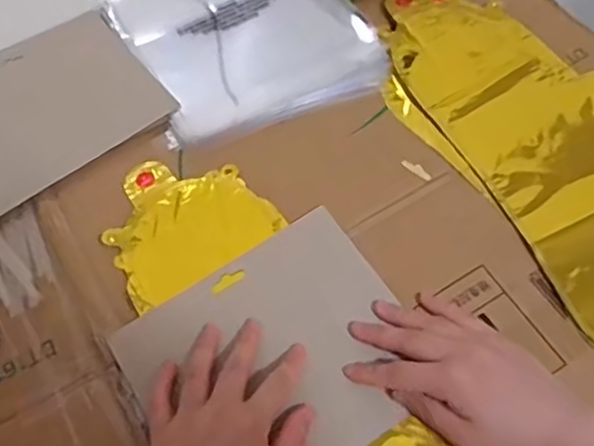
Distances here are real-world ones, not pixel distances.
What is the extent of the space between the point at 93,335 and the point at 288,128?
9.30 inches

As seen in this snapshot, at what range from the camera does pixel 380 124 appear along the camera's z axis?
1.869 ft

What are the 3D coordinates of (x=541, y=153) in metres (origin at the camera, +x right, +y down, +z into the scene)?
(0.200, -0.057, 0.538)

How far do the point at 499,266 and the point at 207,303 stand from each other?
0.731 ft

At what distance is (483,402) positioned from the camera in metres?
0.42

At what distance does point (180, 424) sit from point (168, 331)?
2.89 inches

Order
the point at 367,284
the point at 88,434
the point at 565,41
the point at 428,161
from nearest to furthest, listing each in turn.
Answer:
the point at 88,434, the point at 367,284, the point at 428,161, the point at 565,41

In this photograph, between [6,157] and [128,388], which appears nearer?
[128,388]

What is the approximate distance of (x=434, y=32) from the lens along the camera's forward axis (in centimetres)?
60.7

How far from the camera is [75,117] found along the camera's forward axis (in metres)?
0.58

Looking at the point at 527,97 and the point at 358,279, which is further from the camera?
the point at 527,97

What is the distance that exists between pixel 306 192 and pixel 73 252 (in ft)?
0.64

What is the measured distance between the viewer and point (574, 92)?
0.57 meters

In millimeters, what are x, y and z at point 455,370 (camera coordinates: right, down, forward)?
(103, 95, 432)

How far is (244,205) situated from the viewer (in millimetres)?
529

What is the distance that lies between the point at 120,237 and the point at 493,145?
315mm

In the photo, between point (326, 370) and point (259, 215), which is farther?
point (259, 215)

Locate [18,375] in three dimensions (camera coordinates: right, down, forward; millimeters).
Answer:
(-199, 108, 472)

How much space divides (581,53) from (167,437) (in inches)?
19.09

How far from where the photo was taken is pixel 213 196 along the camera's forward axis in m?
0.53

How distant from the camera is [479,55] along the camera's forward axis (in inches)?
23.22

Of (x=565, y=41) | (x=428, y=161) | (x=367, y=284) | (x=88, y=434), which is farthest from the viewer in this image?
(x=565, y=41)

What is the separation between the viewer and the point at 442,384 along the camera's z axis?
429 millimetres
